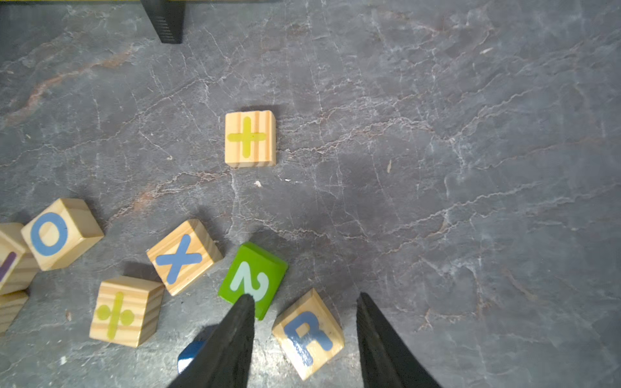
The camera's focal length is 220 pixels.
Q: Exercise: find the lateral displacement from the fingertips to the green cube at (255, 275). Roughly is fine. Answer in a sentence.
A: The left-right offset of the green cube at (255, 275) with respect to the end effector is 29mm left.
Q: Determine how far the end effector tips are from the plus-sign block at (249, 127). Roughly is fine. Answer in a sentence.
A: The gap from the gripper tips to the plus-sign block at (249, 127) is around 100mm.
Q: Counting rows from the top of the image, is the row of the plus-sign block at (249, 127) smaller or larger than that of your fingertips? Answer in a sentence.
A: The row number is smaller for the plus-sign block at (249, 127).
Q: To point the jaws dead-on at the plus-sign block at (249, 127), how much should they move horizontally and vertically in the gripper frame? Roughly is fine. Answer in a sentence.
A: In the gripper frame, pointing the fingers straight at the plus-sign block at (249, 127) calls for a shift of 36mm left and 59mm up.
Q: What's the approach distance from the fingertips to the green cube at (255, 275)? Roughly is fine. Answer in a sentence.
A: Looking down the gripper's axis, the fingertips are behind the green cube at (255, 275) by 26mm.
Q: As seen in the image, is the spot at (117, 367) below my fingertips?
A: Yes.
